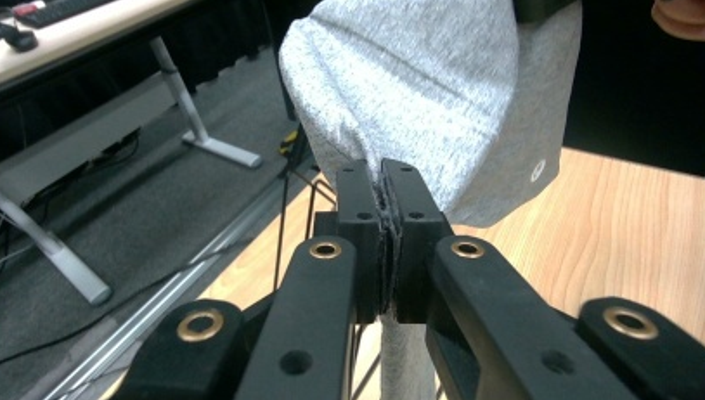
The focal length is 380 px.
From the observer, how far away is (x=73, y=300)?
1261mm

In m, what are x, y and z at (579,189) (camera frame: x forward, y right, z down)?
(0.492, 0.297, -0.014)

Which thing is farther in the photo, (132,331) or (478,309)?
(132,331)

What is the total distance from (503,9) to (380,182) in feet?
0.365

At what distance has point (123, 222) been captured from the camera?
1514mm

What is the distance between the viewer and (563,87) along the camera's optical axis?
0.203 meters

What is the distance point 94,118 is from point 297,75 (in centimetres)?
161.9

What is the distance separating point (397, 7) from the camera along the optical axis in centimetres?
16.0

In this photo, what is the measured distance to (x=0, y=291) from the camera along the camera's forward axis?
132.4 centimetres

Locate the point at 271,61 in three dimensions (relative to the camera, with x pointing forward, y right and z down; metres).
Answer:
(2.483, -0.542, -0.922)

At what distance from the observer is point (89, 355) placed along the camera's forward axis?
1.109 meters

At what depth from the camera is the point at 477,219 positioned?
0.193 metres

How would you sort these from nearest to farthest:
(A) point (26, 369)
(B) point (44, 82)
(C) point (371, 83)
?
(C) point (371, 83) → (B) point (44, 82) → (A) point (26, 369)

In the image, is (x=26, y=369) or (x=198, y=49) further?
(x=198, y=49)

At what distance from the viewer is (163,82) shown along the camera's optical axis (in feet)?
5.255

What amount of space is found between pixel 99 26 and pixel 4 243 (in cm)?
110.7

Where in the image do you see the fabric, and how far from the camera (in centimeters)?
[423,85], 15.9 centimeters

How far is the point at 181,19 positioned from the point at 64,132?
68.9 centimetres
